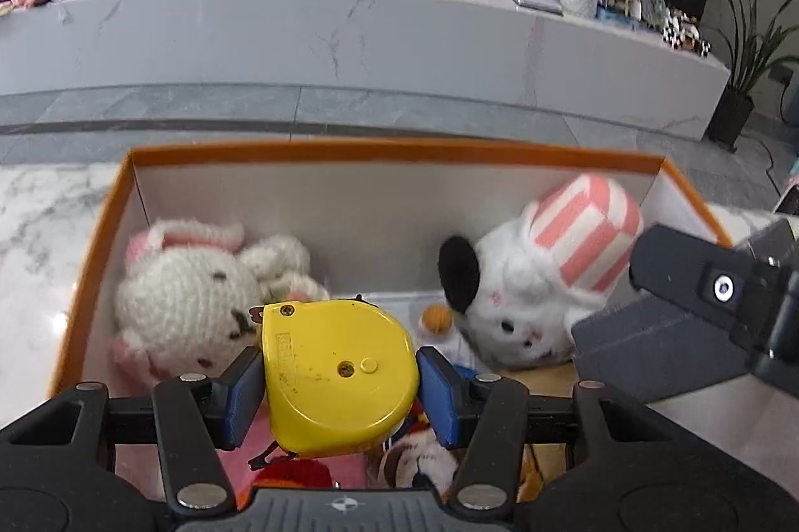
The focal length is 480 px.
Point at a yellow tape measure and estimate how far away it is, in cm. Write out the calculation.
Position in the image: (338, 376)
Endpoints: (266, 383), (416, 367)
Span in pixels = √((416 − 266)² + (383 − 367)²) = 151 px
Real span ≈ 4.1 cm
Distance from the camera = focal length × real span ÷ span in pixels = 480 × 4.1 ÷ 151 = 13.0 cm
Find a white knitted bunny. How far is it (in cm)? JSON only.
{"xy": [186, 297], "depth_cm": 15.8}
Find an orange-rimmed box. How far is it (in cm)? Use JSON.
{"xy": [391, 147], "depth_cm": 20.1}
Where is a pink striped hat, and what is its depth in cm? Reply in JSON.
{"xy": [586, 231], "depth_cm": 18.6}
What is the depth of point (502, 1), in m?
1.078
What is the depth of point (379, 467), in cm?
18.4
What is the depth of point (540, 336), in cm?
20.5
